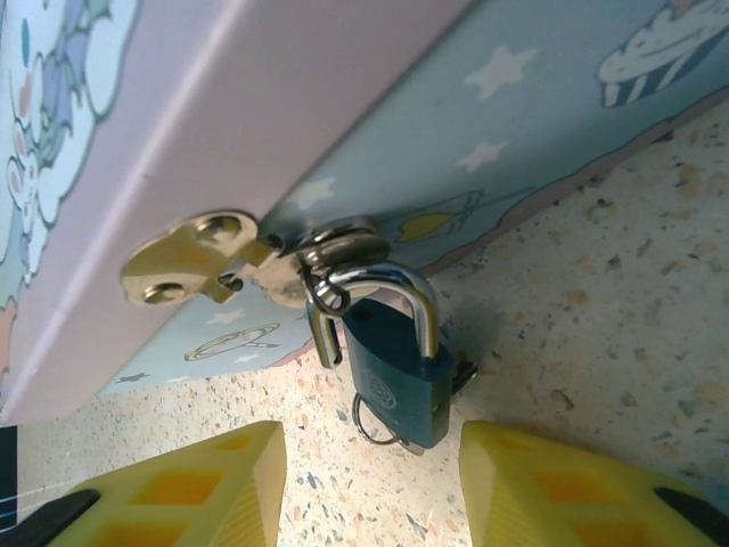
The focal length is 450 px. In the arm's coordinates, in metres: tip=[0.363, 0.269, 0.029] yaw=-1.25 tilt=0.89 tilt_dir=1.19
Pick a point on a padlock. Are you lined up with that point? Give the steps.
Padlock: pixel (393, 370)
Spot straight below the gripper: (428, 425)
Error right in the picture ≈ 0.014 m (measured in the arm's xy plane; from this camera angle, the point appears left of the landing spot)
Error up in the picture ≈ 0.017 m
Picture right, in the arm's axes = (cos(yaw), sin(yaw)) = (cos(-1.25), sin(-1.25)) = (0.315, -0.949)
Picture up, in the arm's axes = (-sin(yaw), cos(yaw)) = (0.949, 0.315)
Move = error right × picture right + error up × picture up = 0.014 × (0.315, -0.949) + 0.017 × (0.949, 0.315) = (0.021, -0.008) m
New position = tip + move = (0.363, 0.269) + (0.021, -0.008) = (0.384, 0.261) m
Length of the move = √(0.021² + (-0.008)²) = 0.022 m
Lined up (within 0.02 m)? 0.022 ≥ 0.02, so no
